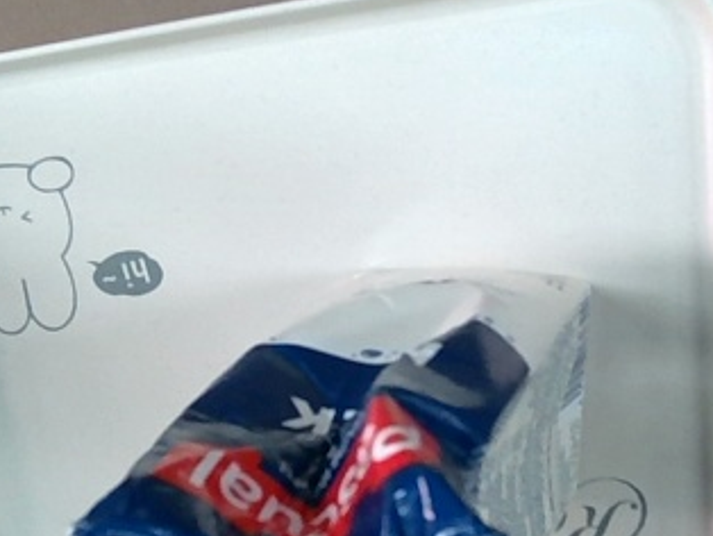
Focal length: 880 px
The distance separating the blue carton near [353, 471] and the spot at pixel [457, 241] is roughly 17.8 centimeters.
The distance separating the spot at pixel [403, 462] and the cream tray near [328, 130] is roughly 19.6 centimeters.
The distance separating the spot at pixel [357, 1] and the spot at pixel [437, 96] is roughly 3.7 centimeters.
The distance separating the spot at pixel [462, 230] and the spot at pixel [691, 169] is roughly 7.0 centimeters.
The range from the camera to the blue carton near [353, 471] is 10.6 centimeters.
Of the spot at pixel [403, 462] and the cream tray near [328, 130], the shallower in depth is the spot at pixel [403, 462].
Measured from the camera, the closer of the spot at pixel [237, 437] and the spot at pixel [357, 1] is the spot at pixel [237, 437].
